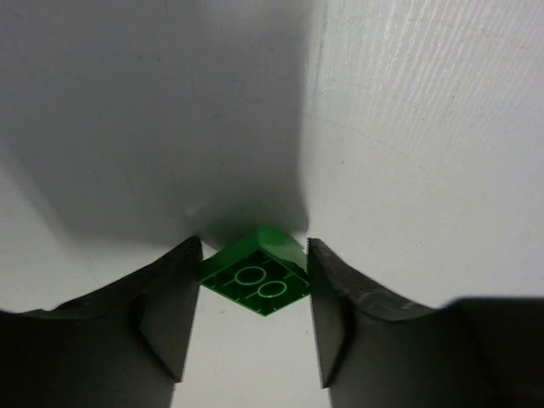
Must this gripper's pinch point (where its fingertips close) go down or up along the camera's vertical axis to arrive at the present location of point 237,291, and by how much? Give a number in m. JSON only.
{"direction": "down", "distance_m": 0.022}

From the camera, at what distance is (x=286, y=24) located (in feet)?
0.300

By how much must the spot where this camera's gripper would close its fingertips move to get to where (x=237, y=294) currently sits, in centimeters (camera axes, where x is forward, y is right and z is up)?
(0.2, -0.7, -2.3)

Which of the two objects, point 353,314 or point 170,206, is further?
point 170,206

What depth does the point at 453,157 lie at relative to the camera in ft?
0.457

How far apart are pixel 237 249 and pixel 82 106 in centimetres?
7.5

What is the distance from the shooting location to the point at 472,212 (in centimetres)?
16.9

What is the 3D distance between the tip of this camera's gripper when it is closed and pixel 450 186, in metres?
0.094

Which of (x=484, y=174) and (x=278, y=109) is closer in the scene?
(x=278, y=109)

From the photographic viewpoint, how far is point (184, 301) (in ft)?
0.371

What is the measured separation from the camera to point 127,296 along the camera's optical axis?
0.264 feet

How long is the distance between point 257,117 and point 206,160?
24 millimetres

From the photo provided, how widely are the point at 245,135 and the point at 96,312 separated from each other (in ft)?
0.234

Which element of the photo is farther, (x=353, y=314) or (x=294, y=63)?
(x=294, y=63)

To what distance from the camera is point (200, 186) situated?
0.415 feet

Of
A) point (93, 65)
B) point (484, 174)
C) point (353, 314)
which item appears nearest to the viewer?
point (353, 314)

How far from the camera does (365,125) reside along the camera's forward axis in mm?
120

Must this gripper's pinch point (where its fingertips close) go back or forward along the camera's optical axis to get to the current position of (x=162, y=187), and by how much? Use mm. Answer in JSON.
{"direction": "back", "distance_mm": 26}

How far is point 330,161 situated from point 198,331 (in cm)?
14.4

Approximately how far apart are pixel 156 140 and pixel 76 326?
7.2 cm

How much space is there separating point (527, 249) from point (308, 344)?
16.2 centimetres

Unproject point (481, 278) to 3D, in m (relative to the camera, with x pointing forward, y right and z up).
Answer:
(0.227, 0.148, -0.049)

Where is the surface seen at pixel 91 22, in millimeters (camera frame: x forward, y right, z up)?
(83, -44, 46)

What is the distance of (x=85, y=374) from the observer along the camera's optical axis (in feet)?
0.188

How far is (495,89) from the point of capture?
11.9 cm

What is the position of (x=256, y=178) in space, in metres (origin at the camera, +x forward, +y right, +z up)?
(0.129, -0.004, 0.011)

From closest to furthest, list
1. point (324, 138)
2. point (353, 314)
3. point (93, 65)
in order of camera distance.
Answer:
1. point (353, 314)
2. point (93, 65)
3. point (324, 138)
